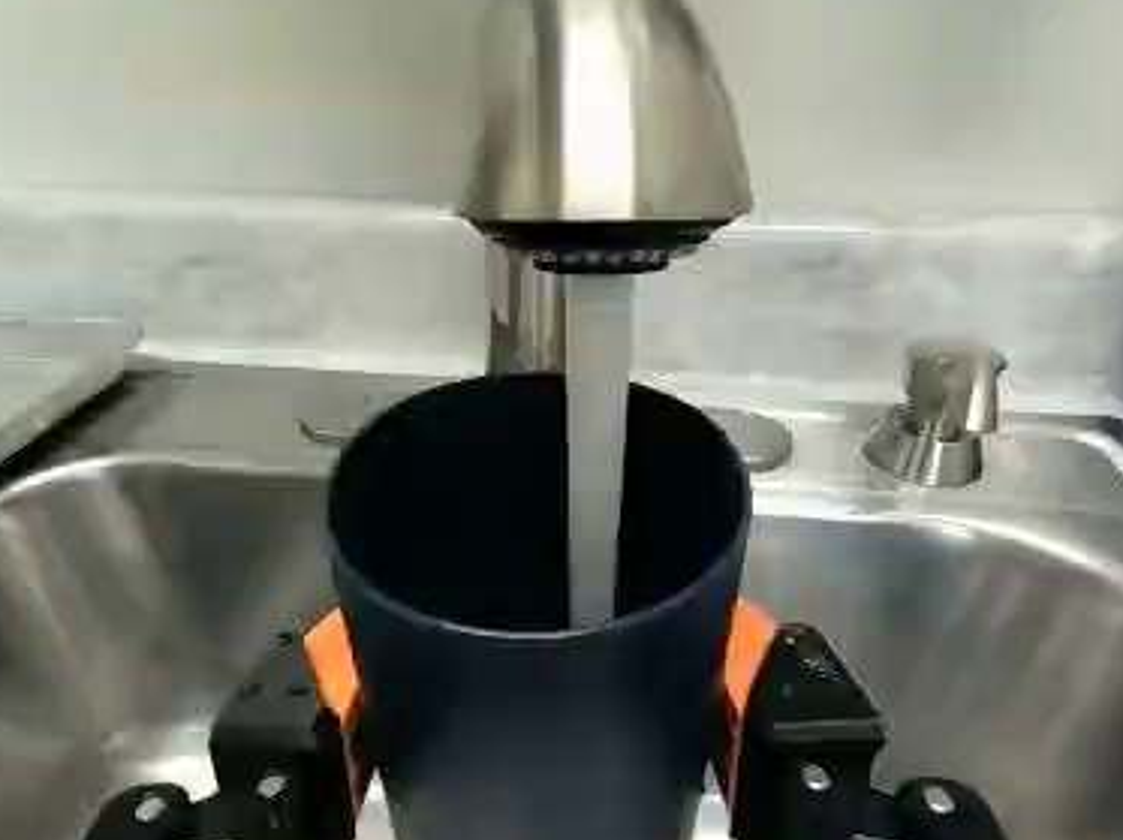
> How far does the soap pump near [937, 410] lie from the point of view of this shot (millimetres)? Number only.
333
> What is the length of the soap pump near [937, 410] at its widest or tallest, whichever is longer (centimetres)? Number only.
7.0
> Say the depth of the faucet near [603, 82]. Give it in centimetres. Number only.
11.6
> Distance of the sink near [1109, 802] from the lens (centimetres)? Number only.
28.8
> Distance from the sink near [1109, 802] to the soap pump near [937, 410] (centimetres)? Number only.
17.5
